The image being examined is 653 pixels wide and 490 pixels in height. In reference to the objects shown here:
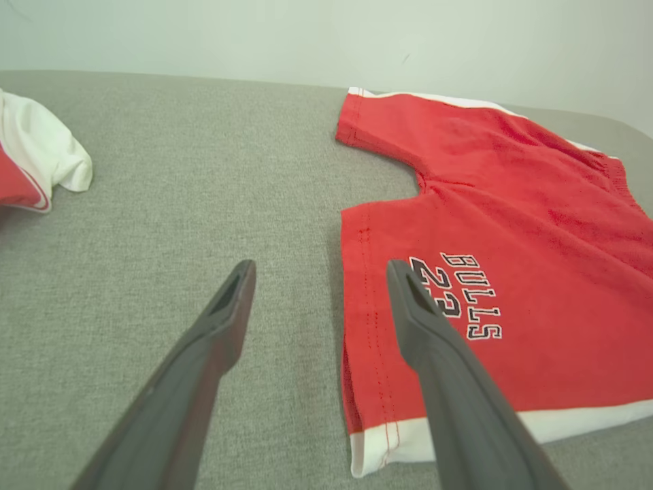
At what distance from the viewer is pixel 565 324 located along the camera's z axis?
209mm

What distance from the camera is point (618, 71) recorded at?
0.67m

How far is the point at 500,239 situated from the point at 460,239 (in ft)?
0.11

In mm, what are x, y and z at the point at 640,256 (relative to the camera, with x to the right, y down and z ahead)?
(224, 8, 236)

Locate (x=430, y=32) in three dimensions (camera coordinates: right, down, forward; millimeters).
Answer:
(170, -346, 531)

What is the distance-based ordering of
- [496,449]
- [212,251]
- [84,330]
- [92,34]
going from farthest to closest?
1. [92,34]
2. [212,251]
3. [84,330]
4. [496,449]

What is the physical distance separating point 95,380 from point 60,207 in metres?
0.11

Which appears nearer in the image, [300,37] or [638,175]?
[638,175]

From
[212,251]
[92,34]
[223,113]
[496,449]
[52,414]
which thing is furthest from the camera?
[92,34]

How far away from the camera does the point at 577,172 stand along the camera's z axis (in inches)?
11.27

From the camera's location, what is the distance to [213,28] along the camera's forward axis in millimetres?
459

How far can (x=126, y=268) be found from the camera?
0.569ft

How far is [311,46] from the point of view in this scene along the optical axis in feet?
1.66

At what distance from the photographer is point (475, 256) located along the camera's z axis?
22.1 centimetres

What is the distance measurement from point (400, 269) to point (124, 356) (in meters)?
0.13

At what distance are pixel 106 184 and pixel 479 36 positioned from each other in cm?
61.6

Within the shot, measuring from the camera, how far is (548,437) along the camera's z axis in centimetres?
16.9

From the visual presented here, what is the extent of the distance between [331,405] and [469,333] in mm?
85

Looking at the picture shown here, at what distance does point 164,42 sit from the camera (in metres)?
0.46

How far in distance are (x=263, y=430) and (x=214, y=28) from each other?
0.52 meters

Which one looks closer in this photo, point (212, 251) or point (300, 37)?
point (212, 251)

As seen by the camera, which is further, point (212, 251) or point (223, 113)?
point (223, 113)

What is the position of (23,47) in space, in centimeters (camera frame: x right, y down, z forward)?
(-41.7, -27.2, 41.8)
